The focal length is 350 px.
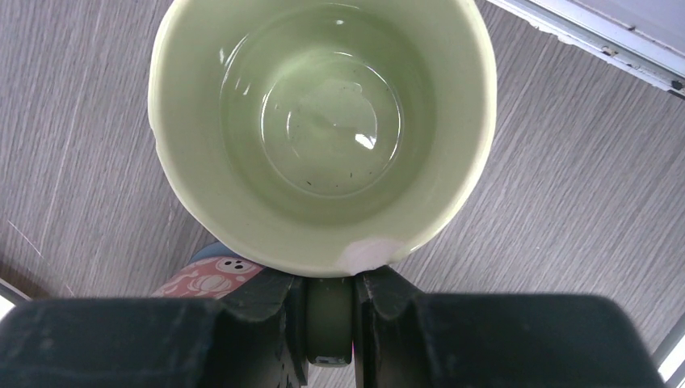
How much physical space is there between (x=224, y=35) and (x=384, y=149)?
0.221 ft

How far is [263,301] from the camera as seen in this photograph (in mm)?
77

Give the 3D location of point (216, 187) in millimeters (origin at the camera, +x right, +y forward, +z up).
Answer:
(-36, 104, 3)

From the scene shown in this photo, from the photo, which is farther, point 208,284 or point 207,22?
point 208,284

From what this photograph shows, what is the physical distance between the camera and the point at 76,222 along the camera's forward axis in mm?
215

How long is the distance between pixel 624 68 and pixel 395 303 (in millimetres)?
196

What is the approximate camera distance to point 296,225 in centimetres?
11.2

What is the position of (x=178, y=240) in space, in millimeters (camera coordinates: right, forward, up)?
(-99, 214, -26)

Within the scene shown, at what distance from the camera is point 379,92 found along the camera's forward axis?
13.3 centimetres

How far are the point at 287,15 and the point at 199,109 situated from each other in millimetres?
43

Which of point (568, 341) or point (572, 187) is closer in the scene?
point (568, 341)

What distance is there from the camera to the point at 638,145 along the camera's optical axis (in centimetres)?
19.0

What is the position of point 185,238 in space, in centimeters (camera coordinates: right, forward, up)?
(-9.4, 21.3, -2.4)

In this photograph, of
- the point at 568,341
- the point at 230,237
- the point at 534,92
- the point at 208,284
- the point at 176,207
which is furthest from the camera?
the point at 176,207

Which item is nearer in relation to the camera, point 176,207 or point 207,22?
point 207,22

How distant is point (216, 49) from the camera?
0.345 feet

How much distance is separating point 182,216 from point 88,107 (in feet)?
0.266

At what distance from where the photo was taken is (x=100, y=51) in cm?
19.2

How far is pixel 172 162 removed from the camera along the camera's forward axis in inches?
3.67

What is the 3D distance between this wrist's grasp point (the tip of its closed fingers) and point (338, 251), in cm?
4.7

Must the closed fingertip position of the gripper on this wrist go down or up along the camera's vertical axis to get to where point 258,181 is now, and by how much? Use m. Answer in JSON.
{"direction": "up", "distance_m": 0.024}

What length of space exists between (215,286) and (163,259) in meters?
0.076

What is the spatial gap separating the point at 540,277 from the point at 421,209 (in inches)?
5.90

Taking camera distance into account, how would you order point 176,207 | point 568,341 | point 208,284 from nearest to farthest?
point 568,341, point 208,284, point 176,207

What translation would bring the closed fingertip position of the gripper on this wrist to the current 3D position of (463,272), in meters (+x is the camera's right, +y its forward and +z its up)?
(0.078, 0.061, -0.027)

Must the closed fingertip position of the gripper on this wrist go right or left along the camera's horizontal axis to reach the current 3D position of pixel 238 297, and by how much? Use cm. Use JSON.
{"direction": "left", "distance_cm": 2.0}

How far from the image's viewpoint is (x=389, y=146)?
0.442ft
